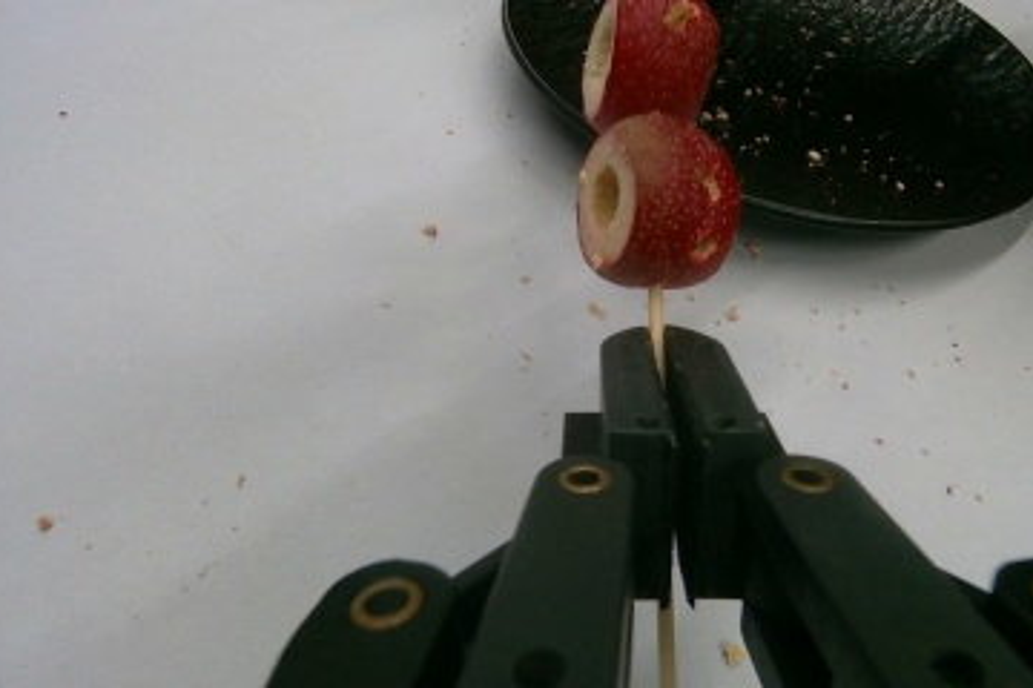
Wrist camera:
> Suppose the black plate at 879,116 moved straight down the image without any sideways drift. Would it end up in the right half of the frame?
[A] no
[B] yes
B
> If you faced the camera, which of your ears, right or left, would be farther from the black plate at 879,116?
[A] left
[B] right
B
